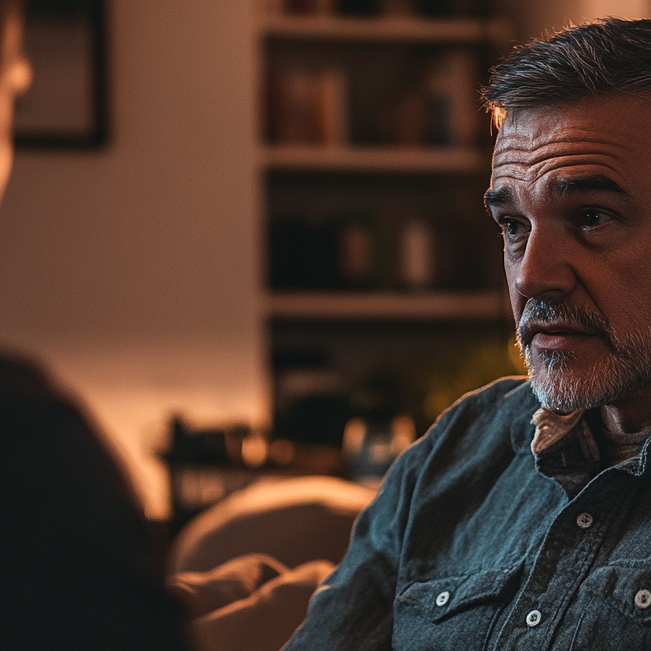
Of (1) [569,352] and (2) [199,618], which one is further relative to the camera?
(2) [199,618]

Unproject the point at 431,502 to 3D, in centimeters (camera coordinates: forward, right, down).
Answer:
(132, 12, 20)

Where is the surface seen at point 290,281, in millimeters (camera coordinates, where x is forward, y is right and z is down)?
(4254, -124, -156)

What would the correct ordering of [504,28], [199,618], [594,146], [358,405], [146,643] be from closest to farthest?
[146,643] → [594,146] → [199,618] → [358,405] → [504,28]

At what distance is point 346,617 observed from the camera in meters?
1.30

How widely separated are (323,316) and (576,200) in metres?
3.17

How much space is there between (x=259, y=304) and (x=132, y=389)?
0.51m

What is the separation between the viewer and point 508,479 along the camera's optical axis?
1300mm

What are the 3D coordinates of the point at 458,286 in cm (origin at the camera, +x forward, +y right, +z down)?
(429, 48, -14)

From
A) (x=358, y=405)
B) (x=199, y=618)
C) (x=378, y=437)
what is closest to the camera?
(x=199, y=618)

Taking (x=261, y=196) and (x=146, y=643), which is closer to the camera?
(x=146, y=643)

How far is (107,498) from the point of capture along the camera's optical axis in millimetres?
511

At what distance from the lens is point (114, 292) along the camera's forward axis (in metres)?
3.99

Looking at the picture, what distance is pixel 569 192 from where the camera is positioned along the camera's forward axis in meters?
1.22

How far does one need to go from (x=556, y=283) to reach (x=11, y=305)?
3.02m

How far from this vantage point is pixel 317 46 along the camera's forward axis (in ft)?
14.8

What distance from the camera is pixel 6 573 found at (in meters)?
0.47

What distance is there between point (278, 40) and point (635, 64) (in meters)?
3.40

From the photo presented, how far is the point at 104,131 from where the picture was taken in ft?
13.1

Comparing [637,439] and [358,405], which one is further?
[358,405]

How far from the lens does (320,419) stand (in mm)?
3472

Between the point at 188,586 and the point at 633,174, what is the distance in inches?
33.4

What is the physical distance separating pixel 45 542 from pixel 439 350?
400 centimetres
